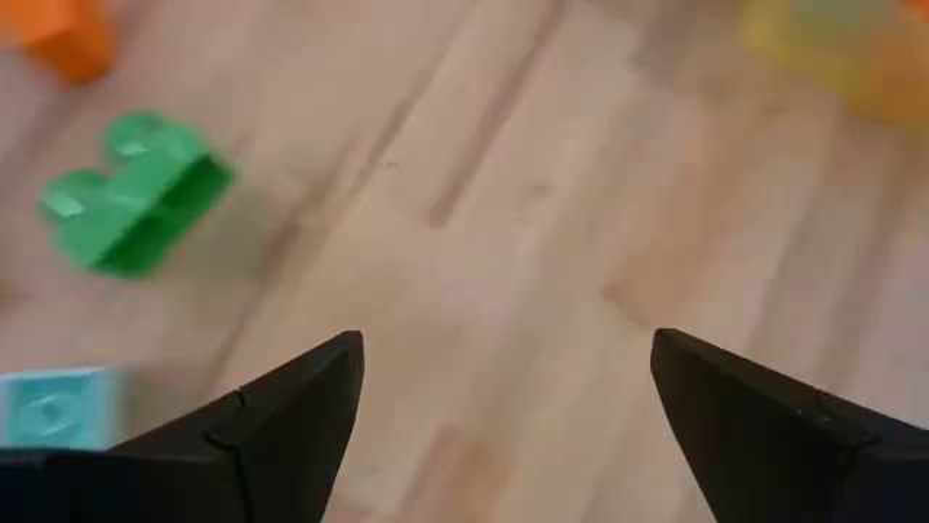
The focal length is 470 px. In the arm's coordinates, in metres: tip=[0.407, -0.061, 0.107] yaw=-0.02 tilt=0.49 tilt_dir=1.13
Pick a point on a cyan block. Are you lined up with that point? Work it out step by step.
Cyan block: at (63, 404)
Spot straight below the gripper: (437, 327)
Gap right in the picture ~ -0.144 m
Gap up in the picture ~ -0.026 m
Picture right, in the arm's axes = (cos(yaw), sin(yaw)) = (cos(-0.02), sin(-0.02)) = (1.000, -0.020)
Picture up, in the arm's axes = (-sin(yaw), cos(yaw)) = (0.020, 1.000)
Move = gap right * picture right + gap up * picture up = -0.144 * (1.000, -0.020) + (-0.026) * (0.020, 1.000) = (-0.145, -0.023) m
Target = tip + move = (0.407, -0.061) + (-0.145, -0.023) = (0.262, -0.084) m
Distance to move = sqrt((-0.145)**2 + (-0.023)**2) = 0.147 m
Lined up (within 0.02 m)? 0.147 >= 0.02, so no
